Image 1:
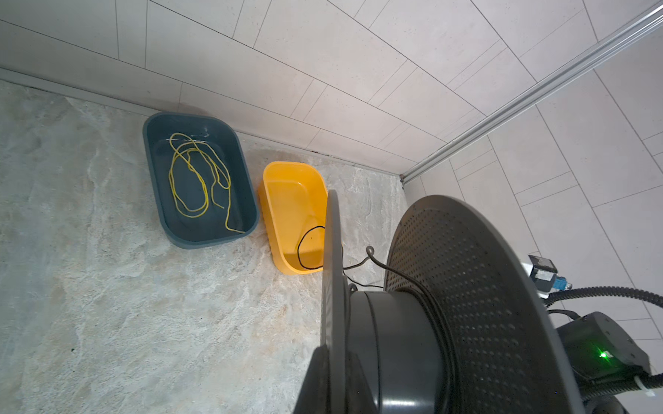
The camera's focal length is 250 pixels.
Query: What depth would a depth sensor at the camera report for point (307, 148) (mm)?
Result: 758 mm
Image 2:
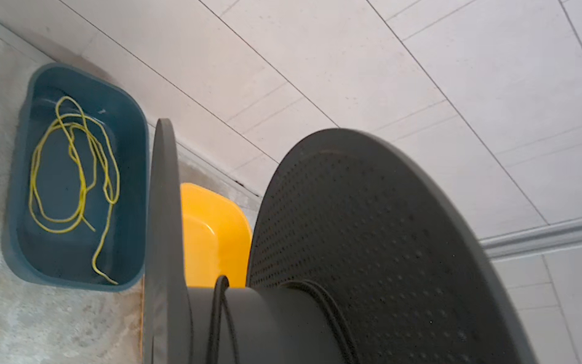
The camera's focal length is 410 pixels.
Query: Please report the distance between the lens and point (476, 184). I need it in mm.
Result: 806 mm
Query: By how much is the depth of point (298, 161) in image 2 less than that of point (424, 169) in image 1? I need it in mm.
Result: 787 mm
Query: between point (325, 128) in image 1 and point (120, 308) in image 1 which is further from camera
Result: point (325, 128) in image 1
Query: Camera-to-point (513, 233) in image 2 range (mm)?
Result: 938 mm
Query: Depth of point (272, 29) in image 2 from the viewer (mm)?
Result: 524 mm
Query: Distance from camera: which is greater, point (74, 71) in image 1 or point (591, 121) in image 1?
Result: point (591, 121) in image 1
